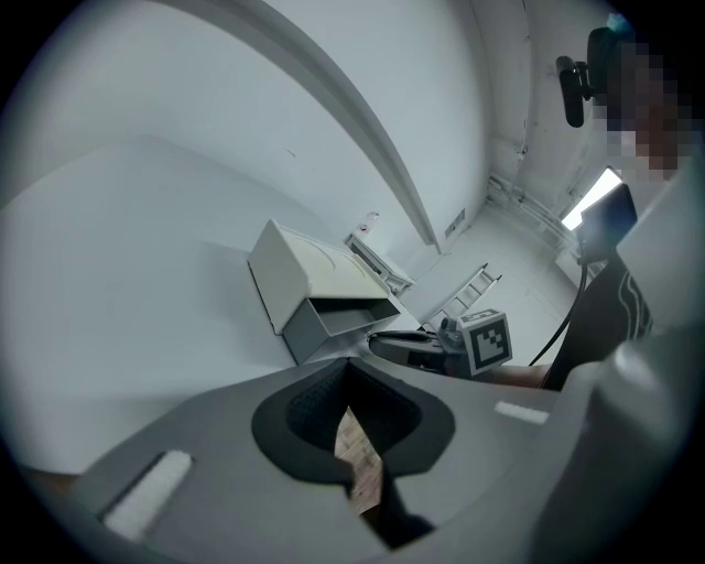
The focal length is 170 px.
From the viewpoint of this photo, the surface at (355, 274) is 30.7 cm away.
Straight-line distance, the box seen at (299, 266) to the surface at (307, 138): 104.4 cm.
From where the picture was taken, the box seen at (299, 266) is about 16.2 cm away.
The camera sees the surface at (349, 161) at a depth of 102.7 cm.
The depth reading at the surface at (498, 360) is 15.5 cm.
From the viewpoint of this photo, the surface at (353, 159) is 102.7 cm away.
